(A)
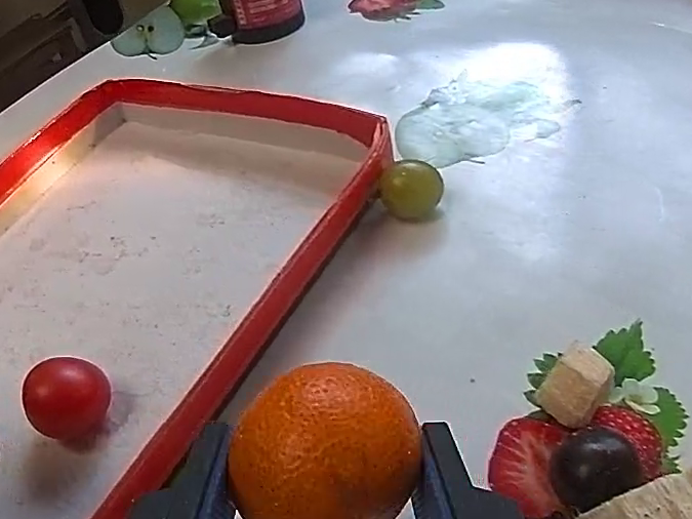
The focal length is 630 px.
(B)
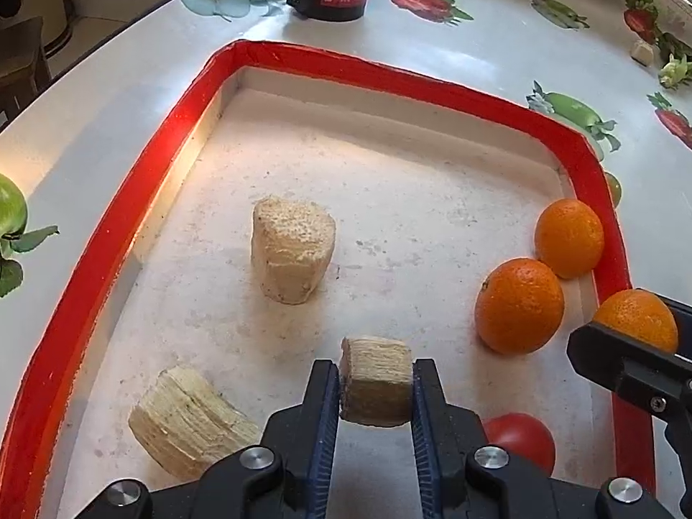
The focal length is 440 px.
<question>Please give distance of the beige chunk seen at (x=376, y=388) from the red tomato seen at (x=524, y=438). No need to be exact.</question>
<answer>They're about 55 millimeters apart.</answer>
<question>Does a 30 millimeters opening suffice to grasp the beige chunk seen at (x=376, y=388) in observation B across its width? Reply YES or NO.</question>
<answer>YES.</answer>
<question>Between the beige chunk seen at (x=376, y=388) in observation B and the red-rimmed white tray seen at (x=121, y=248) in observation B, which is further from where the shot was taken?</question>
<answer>The red-rimmed white tray, I'd say.</answer>
